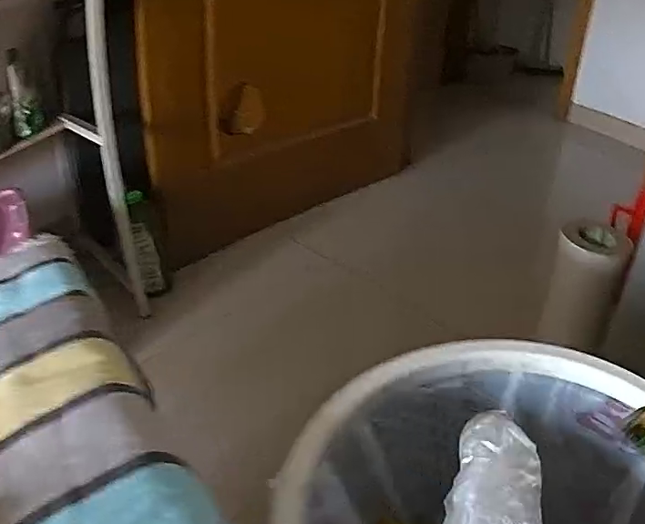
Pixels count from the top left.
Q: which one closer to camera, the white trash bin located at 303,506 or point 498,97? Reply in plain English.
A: Depth-wise, of the white trash bin located at 303,506 and point 498,97, the nearer is the white trash bin located at 303,506.
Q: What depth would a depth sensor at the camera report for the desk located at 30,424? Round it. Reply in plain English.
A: Seen from the camera, the desk located at 30,424 lies at a depth of 0.2 metres.
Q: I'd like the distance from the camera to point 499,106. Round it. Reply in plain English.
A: Relative to the camera, point 499,106 sits at a depth of 2.5 metres.
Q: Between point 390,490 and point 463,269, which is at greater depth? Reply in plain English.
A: Of point 390,490 and point 463,269, the more remote from the camera is point 463,269.
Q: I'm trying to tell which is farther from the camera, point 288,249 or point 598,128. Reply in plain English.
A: Of point 288,249 and point 598,128, the one sitting further away is point 598,128.
